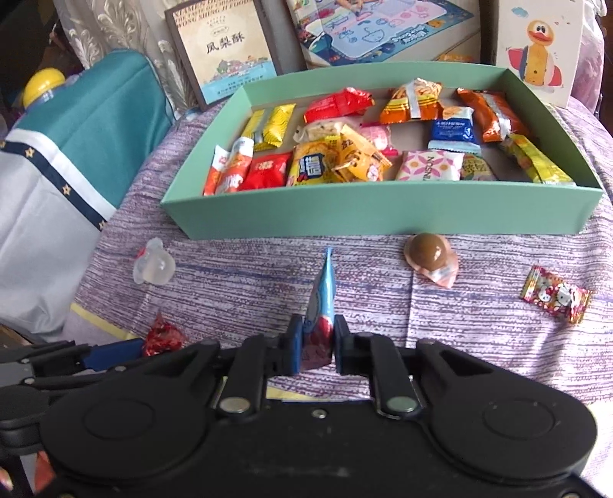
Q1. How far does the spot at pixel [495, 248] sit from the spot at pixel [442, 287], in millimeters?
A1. The spot at pixel [442, 287] and the spot at pixel [495, 248] sit about 60 millimeters from each other.

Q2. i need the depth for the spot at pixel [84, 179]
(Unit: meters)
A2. The z-distance from the camera to the spot at pixel [84, 179] is 0.316 meters.

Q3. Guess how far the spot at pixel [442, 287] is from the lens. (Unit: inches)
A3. The estimated depth of the spot at pixel [442, 287] from the camera is 7.4 inches.

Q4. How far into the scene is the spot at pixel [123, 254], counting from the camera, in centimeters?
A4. In camera coordinates, the spot at pixel [123, 254] has a depth of 28.7 centimeters.

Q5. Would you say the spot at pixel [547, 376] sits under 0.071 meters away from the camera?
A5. no

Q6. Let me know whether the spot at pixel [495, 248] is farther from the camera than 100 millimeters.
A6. yes

